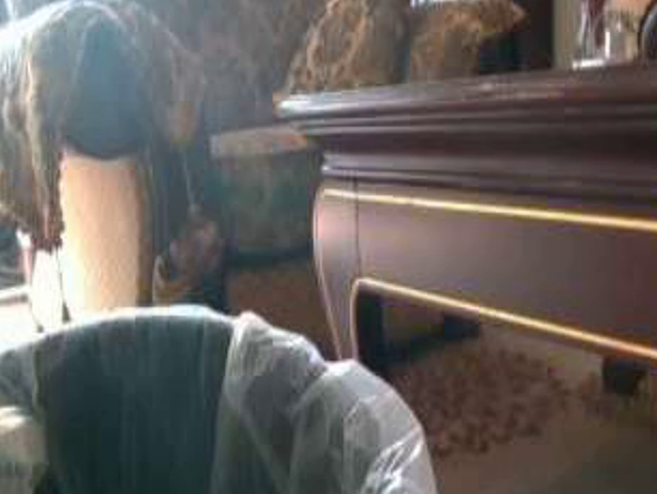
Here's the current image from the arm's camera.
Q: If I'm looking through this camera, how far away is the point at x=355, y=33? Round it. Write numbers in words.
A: one hundred eighty-six centimetres
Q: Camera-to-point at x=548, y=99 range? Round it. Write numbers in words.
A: sixty-eight centimetres
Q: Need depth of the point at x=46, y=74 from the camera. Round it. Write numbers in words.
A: one hundred twenty-four centimetres
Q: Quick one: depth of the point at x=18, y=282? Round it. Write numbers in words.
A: two hundred eighty-seven centimetres
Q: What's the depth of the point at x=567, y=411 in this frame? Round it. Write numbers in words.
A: one hundred forty-one centimetres
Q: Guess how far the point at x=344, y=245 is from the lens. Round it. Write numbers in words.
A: one hundred four centimetres
